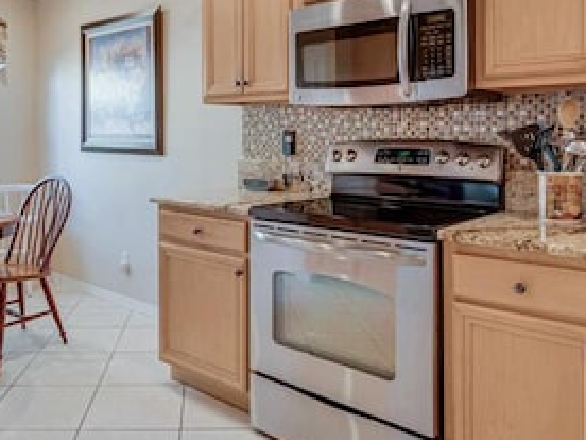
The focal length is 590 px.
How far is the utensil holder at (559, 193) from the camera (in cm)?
197.9
